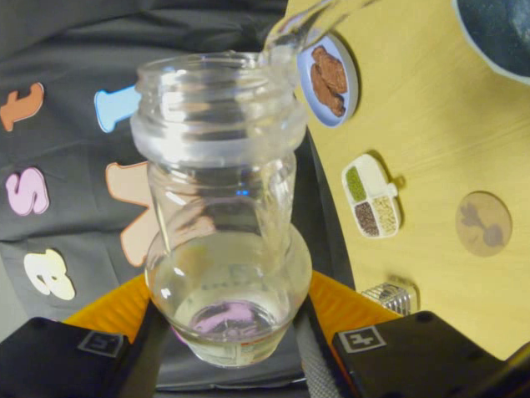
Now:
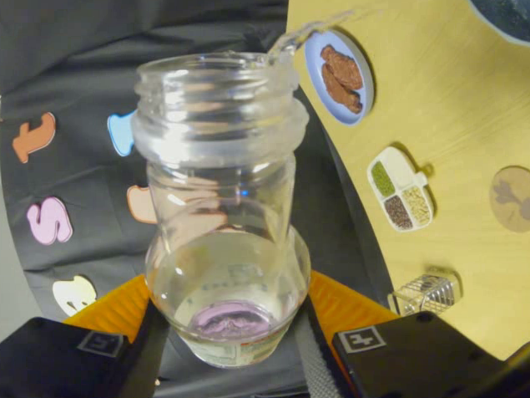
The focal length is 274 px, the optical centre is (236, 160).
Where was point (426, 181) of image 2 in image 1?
[397, 193]
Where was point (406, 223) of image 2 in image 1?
[374, 230]
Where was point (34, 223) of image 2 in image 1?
[12, 193]
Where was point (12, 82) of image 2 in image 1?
[7, 51]
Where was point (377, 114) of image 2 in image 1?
[358, 120]
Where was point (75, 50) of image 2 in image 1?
[72, 24]
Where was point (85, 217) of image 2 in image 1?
[63, 190]
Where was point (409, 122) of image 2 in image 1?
[388, 133]
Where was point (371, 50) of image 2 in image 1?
[361, 56]
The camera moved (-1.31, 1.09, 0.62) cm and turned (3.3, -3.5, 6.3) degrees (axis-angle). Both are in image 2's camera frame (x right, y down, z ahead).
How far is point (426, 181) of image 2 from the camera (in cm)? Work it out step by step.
In image 1: (397, 193)
Lens distortion: too large to triangulate
Depth by eye: about 30.8 cm
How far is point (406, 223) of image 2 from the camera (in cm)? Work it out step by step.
In image 1: (374, 230)
Lens distortion: too large to triangulate
Depth by eye: about 37.8 cm
